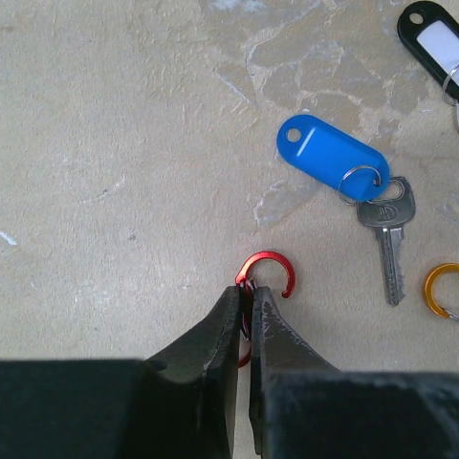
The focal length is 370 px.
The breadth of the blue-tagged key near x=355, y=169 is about 2.2 cm.
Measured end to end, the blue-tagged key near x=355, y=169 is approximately 4.9 cm.
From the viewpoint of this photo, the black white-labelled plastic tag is 15.1 cm away.
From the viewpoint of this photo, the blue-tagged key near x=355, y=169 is 14.2 cm away.
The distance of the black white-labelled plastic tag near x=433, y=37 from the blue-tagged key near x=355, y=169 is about 6.6 cm.
